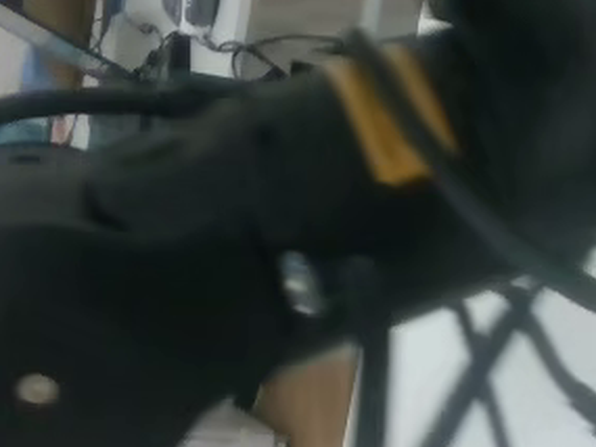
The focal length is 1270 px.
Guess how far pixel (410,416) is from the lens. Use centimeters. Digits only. 72.6
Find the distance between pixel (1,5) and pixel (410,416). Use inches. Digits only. 70.5
